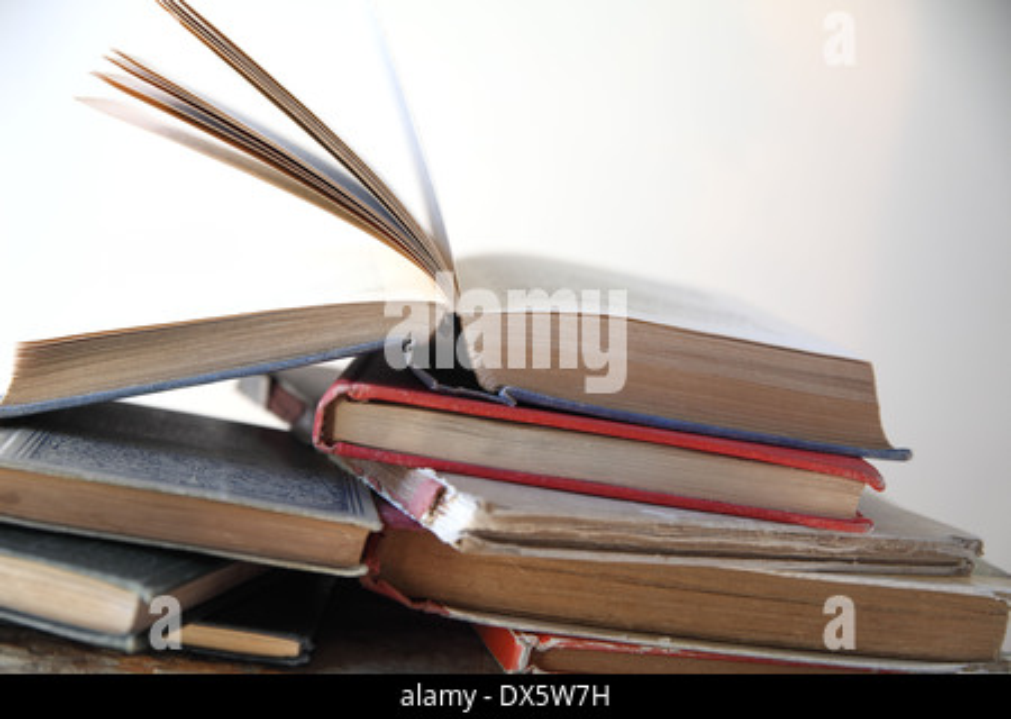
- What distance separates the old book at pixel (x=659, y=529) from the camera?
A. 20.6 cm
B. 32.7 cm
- B
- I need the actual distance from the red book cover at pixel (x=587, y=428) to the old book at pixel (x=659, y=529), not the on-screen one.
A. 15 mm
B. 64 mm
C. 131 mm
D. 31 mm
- D
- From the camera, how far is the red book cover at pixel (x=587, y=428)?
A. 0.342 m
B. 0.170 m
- A
